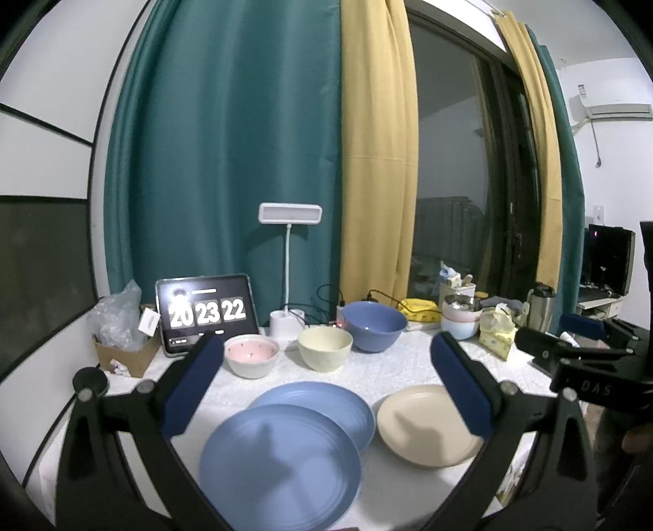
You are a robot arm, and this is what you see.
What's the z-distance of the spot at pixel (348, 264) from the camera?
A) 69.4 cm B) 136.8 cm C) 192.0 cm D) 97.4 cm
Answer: A
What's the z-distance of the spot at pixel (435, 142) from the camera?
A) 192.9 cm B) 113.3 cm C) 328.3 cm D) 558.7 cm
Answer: B
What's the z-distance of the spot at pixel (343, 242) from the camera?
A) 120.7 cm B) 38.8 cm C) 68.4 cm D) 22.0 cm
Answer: C
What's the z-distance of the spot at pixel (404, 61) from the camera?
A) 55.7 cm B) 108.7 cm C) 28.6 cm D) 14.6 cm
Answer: A
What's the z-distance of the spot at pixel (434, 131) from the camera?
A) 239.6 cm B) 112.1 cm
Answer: B
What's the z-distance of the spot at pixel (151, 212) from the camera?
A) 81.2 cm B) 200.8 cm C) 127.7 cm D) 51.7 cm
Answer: D
